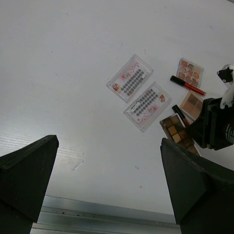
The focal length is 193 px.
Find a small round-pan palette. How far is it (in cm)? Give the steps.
Location: (189, 72)
Edges: (177, 66), (202, 78)
Span in the image = sqrt((202 - 177)^2 + (78 - 66)^2) = 28 px
Real span ≈ 7.5 cm
Depth = focal length * real span / span in the image = 193 * 7.5 / 28 = 51.7 cm
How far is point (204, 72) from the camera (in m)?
0.536
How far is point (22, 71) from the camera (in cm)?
40.6
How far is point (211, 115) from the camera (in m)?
0.349
